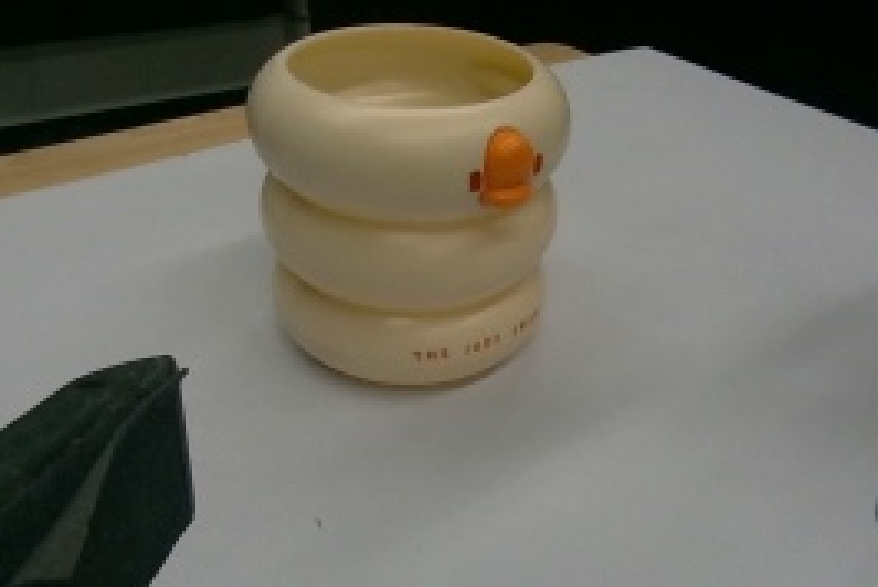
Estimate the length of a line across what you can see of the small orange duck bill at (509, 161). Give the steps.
True span ~ 2.1 cm
Edge pixels: (499, 204), (518, 130)
Span in pixels = sqrt((518 - 499)**2 + (204 - 130)**2) = 76 px
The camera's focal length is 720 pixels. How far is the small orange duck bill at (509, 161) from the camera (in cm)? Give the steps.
Distance from the camera = focal length * true span / span in pixels = 720 * 2.1 / 76 = 19.9 cm
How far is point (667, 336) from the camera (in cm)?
29.0
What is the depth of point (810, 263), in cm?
34.1
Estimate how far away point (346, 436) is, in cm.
23.8
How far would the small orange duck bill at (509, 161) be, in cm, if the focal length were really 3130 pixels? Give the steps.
Distance from the camera = focal length * true span / span in pixels = 3130 * 2.1 / 76 = 86.5 cm
